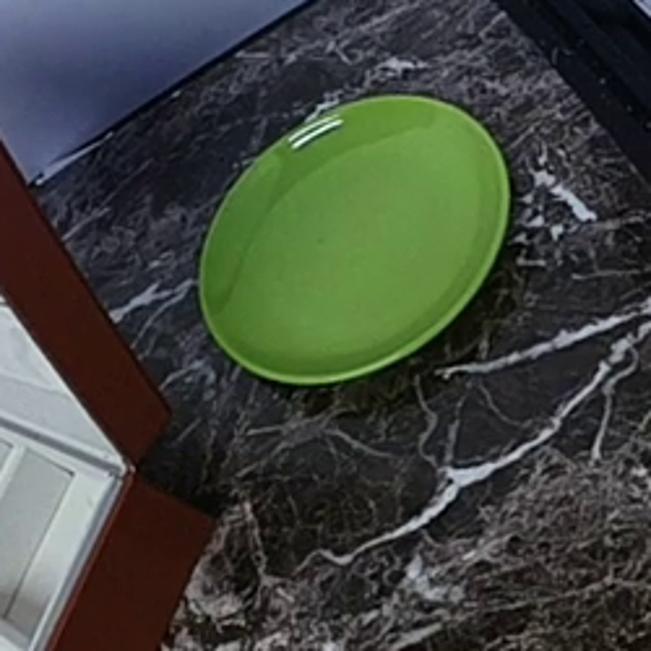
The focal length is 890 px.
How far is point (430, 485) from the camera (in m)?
0.33
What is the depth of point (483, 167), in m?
0.38
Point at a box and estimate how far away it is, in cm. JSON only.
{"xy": [16, 524], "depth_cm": 38.0}
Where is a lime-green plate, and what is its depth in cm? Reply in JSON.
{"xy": [358, 235], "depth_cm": 40.3}
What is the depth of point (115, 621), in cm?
31.9
